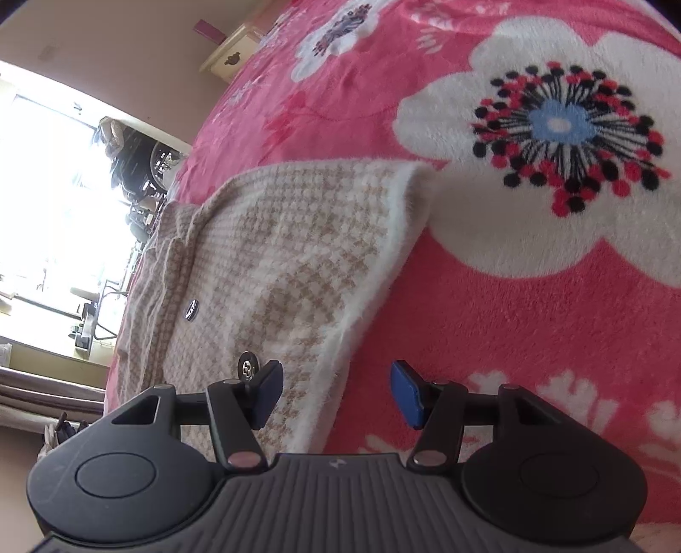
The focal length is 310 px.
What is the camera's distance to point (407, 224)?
176mm

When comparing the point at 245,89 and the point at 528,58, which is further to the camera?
the point at 245,89

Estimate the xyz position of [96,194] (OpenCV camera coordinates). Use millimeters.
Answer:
(-2344, -929, 2318)

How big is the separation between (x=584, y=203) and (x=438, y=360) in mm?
116

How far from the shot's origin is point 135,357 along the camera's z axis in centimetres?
42.9

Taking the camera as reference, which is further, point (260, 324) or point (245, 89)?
point (245, 89)

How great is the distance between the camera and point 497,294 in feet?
0.481

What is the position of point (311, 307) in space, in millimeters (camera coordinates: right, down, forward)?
(-17, 11, 203)

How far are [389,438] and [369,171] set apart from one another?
0.555ft

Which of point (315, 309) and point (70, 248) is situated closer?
point (315, 309)

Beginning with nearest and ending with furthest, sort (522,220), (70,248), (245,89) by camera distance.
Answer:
(522,220) < (245,89) < (70,248)

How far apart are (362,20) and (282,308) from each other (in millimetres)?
396

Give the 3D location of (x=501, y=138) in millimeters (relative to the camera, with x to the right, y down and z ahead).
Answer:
(102, -94, 162)

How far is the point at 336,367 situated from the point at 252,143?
368 mm

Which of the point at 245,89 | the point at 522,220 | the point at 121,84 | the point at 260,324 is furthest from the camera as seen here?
the point at 121,84

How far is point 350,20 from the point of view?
34.1cm

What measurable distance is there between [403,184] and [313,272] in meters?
0.082

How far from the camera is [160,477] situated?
4.7 centimetres

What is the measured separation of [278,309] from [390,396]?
102 millimetres

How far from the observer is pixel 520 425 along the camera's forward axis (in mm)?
63

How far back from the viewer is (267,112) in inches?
16.20

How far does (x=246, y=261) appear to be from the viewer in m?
0.295

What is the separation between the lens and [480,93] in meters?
0.174
